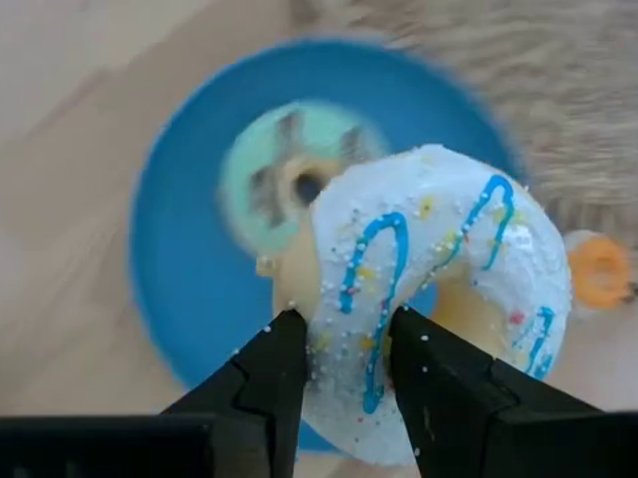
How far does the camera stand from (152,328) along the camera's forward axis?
201 mm

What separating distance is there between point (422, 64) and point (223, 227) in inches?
5.28

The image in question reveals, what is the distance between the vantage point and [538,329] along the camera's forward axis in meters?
0.113

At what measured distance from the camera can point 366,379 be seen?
0.102 metres

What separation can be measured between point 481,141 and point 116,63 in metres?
0.202

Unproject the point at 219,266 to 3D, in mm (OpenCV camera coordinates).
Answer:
(-52, 14, 222)

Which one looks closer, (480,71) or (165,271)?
(165,271)

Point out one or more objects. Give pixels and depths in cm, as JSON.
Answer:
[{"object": "mint donut", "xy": [293, 173], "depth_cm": 21.4}]

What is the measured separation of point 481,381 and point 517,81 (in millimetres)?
263

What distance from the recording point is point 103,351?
21.9 cm

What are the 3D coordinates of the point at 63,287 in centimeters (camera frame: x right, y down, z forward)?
(-13.3, 2.5, 21.6)

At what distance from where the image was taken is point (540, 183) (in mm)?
278

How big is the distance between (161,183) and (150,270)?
4.2 centimetres

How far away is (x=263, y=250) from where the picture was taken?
21.3 centimetres

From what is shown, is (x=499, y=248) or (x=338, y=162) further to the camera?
(x=338, y=162)

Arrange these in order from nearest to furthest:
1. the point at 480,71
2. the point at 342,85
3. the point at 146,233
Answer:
the point at 146,233 < the point at 342,85 < the point at 480,71

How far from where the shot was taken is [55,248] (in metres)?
0.216

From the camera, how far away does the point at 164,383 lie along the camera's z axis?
8.85 inches
